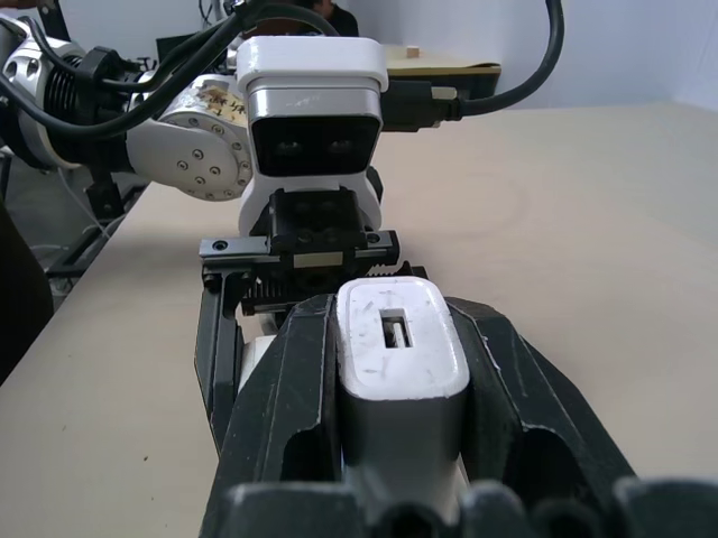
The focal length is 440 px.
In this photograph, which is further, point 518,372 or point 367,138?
point 367,138

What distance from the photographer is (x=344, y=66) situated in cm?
14.6

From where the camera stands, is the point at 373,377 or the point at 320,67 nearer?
the point at 373,377

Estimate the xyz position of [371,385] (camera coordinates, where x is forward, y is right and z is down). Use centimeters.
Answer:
(6.9, 0.3, 1.8)

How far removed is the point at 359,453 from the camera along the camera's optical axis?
0.073 meters

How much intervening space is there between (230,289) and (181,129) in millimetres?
130

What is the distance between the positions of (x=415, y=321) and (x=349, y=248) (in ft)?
0.326

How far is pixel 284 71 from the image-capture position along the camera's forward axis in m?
0.143

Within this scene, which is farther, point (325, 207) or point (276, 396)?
point (325, 207)

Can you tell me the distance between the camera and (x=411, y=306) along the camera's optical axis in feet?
0.278

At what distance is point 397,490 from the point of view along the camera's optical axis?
0.079m

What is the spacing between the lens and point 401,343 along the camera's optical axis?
3.06 inches

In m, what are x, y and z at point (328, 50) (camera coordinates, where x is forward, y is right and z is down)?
(0.149, -0.009, -0.074)

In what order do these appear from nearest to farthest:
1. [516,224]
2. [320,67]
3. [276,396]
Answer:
[276,396] → [320,67] → [516,224]

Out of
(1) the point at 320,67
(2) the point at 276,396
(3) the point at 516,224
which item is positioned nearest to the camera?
(2) the point at 276,396

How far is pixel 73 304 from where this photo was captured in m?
0.294

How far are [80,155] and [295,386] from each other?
277mm

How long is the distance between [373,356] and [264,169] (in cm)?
11.9

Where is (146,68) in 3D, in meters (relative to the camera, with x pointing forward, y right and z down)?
(0.259, -0.122, -0.118)

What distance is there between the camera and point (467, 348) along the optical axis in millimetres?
75

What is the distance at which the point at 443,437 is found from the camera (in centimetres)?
7.2

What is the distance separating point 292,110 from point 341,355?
0.325ft
